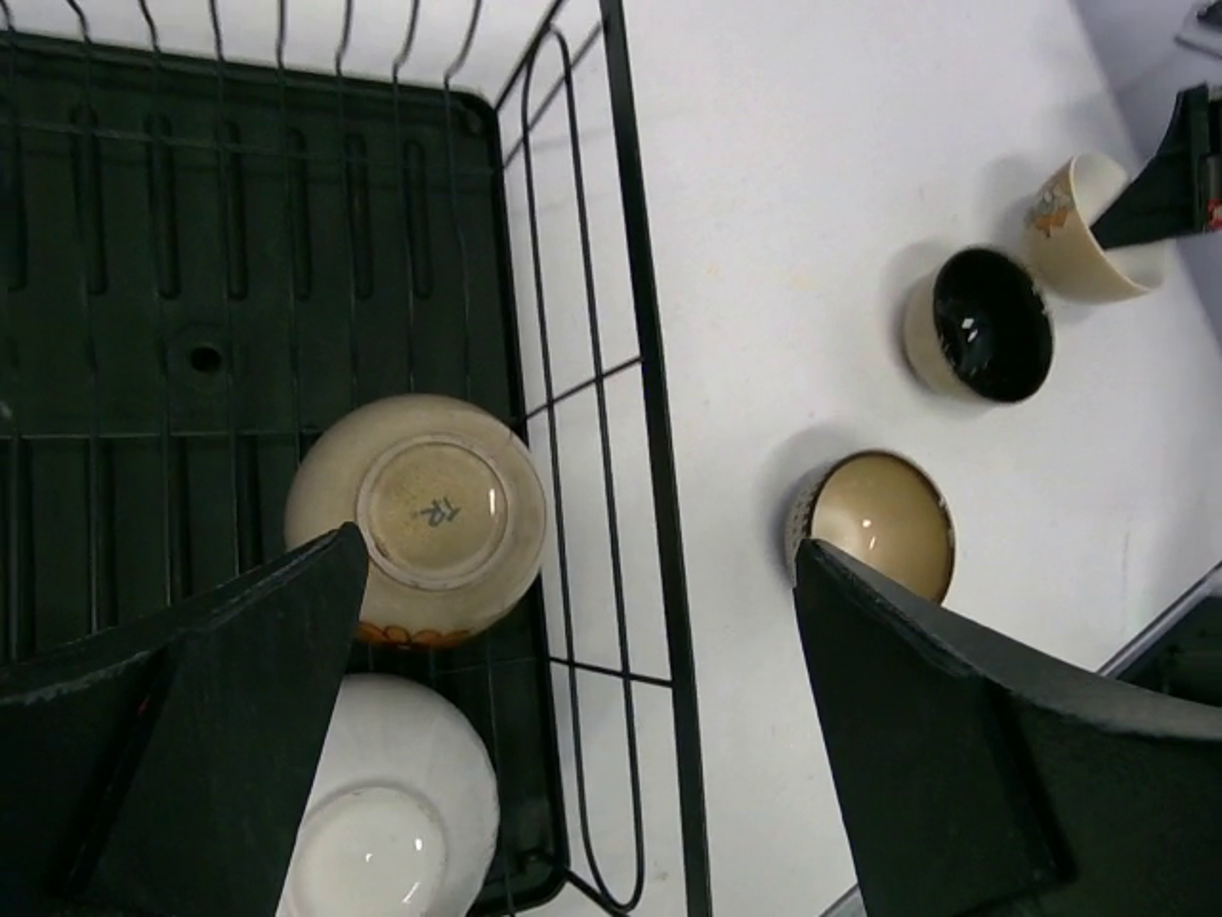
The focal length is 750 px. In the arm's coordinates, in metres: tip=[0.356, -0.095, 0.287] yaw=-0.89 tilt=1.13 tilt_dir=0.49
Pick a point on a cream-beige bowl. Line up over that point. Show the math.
Cream-beige bowl: pixel (440, 486)
Spot straight below the gripper: (447, 584)
Error right in the image ≈ -0.005 m
Error up in the image ≈ 0.037 m
Image right, in the arm's axes = (cos(yaw), sin(yaw)) = (cos(-0.89), sin(-0.89)) = (0.629, -0.777)
Image up, in the arm's axes = (-sin(yaw), cos(yaw)) = (0.777, 0.629)
Move = error right * image right + error up * image up = -0.005 * (0.629, -0.777) + 0.037 * (0.777, 0.629) = (0.026, 0.027) m
Goal = tip + move = (0.356, -0.095) + (0.026, 0.027) = (0.382, -0.068) m
Length of the move = sqrt(0.026^2 + 0.027^2) = 0.037 m
Lined up already (within 0.02 m)? 0.037 >= 0.02, so no
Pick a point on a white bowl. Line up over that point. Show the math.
White bowl: pixel (396, 835)
Spot straight below the gripper: (447, 584)
Error right in the image ≈ -0.013 m
Error up in the image ≈ -0.090 m
Image right, in the arm's axes = (cos(yaw), sin(yaw)) = (cos(-0.89), sin(-0.89)) = (0.629, -0.777)
Image up, in the arm's axes = (-sin(yaw), cos(yaw)) = (0.777, 0.629)
Move = error right * image right + error up * image up = -0.013 * (0.629, -0.777) + (-0.090) * (0.777, 0.629) = (-0.078, -0.047) m
Goal = tip + move = (0.356, -0.095) + (-0.078, -0.047) = (0.278, -0.142) m
Length of the move = sqrt((-0.078)^2 + (-0.047)^2) = 0.091 m
Lined up already (within 0.02 m)? 0.091 >= 0.02, so no
